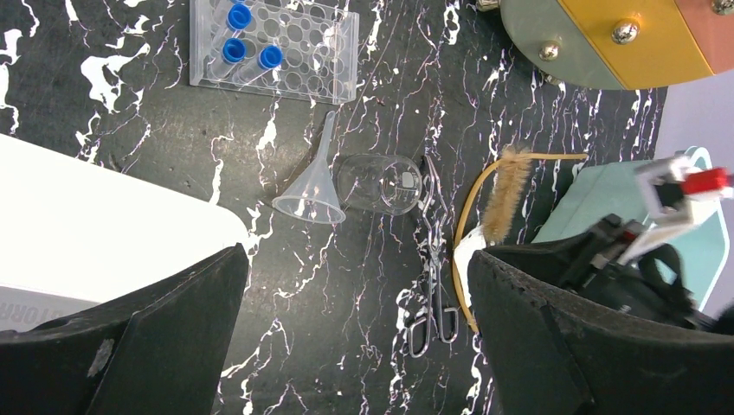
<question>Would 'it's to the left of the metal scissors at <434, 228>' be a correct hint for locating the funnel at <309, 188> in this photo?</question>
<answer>Yes.</answer>
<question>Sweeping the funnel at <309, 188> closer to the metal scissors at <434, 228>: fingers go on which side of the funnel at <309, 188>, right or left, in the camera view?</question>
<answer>Left.</answer>
